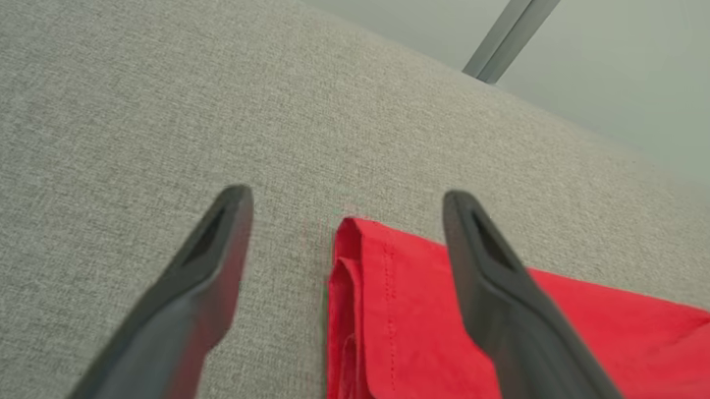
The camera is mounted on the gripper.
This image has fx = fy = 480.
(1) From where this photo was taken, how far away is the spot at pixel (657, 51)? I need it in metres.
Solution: The depth is 0.75 m.
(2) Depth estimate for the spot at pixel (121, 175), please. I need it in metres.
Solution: The depth is 0.19 m.
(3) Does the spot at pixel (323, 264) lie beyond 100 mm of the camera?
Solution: Yes
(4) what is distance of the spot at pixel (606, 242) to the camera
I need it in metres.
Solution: Looks like 0.33 m.
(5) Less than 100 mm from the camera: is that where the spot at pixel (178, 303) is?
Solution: Yes
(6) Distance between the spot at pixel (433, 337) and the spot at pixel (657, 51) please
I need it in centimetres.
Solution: It comes to 76 cm.
